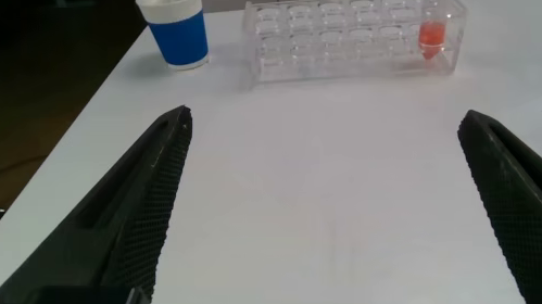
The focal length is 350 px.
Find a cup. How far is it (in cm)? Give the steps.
Location: (174, 19)
Opposite edges: (151, 30), (203, 23)
Apparent size = sqrt((203 - 151)^2 + (30 - 23)^2) = 52 px
Real size: about 6.3 cm
Depth = focal length * real size / apparent size = 350 * 6.3 / 52 = 42.4 cm
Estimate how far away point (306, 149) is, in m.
0.329
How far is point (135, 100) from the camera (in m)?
0.420
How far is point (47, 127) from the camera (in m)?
1.747
